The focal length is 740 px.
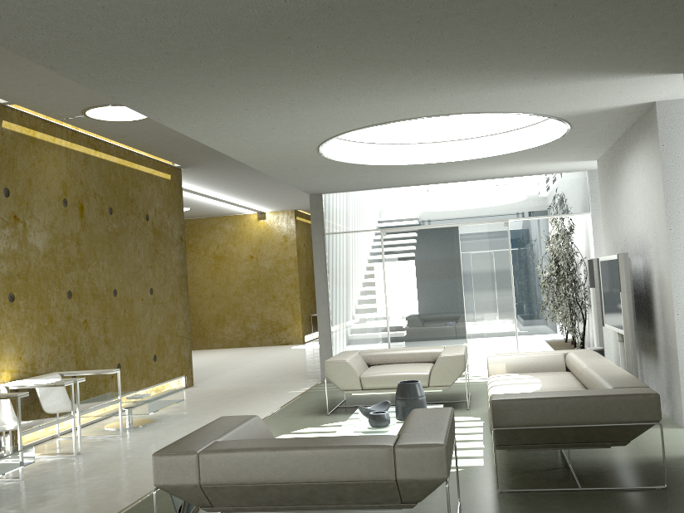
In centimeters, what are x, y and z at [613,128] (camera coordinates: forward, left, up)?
(711, -265, 125)

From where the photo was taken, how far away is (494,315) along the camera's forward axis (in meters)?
10.1

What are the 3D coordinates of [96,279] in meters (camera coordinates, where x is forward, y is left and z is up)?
(8.61, 2.84, -0.26)

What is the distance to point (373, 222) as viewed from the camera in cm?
1049

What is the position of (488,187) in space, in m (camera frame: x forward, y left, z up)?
(10.20, -2.04, 0.97)

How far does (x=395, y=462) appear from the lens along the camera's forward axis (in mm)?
3498

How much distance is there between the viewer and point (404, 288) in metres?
10.3

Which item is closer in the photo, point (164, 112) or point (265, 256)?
point (164, 112)

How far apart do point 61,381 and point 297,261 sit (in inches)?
454

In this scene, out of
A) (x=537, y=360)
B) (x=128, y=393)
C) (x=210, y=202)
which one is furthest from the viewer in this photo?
(x=210, y=202)

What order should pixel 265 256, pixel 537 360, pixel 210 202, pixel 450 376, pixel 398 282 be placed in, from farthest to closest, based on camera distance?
pixel 265 256 > pixel 210 202 > pixel 398 282 > pixel 450 376 > pixel 537 360

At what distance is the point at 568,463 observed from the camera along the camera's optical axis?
5081 millimetres

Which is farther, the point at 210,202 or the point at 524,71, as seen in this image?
the point at 210,202

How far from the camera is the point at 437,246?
1027cm

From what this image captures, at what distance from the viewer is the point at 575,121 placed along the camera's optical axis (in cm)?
668

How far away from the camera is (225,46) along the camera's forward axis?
13.3 feet

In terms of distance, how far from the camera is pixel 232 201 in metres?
15.7

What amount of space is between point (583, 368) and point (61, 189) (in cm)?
565

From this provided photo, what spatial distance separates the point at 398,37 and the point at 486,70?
1.00 m

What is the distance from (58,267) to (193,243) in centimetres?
1073

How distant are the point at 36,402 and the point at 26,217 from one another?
182 centimetres

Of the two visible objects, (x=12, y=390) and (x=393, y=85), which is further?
(x=12, y=390)

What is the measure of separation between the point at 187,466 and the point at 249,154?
4.16 metres
